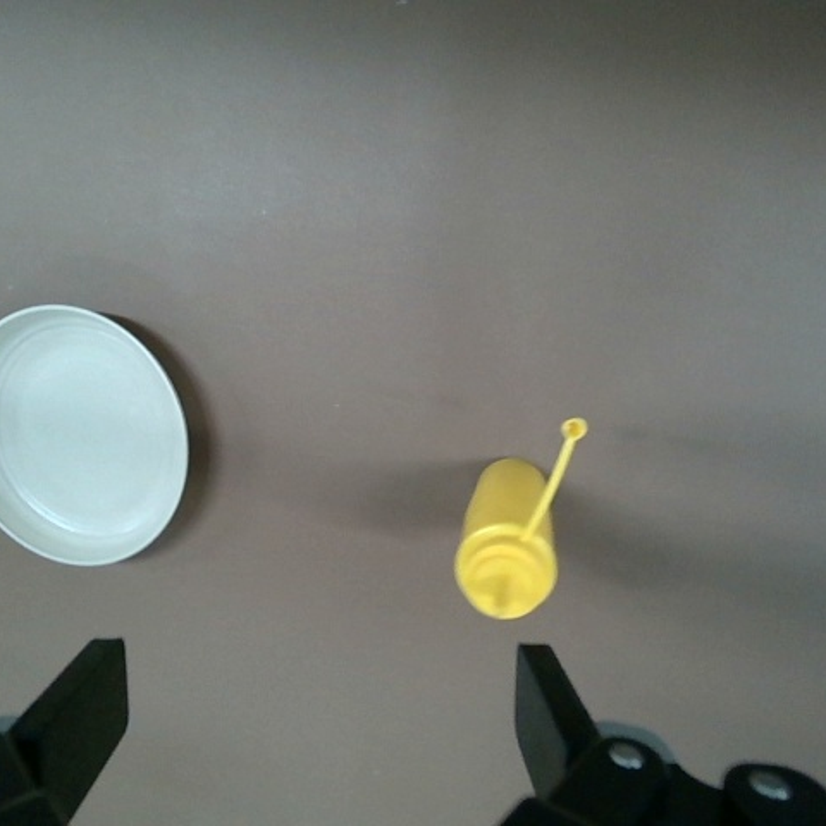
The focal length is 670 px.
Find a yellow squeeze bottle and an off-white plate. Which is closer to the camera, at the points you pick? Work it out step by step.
Yellow squeeze bottle: at (506, 563), depth ~ 30.9 cm
Off-white plate: at (69, 429), depth ~ 51.5 cm
Depths: 30.9 < 51.5
Answer: yellow squeeze bottle
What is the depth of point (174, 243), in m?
0.474
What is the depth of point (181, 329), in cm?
48.5
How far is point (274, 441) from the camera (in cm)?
48.6
